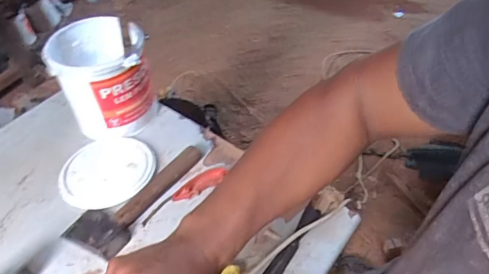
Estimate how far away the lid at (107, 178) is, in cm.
77.8
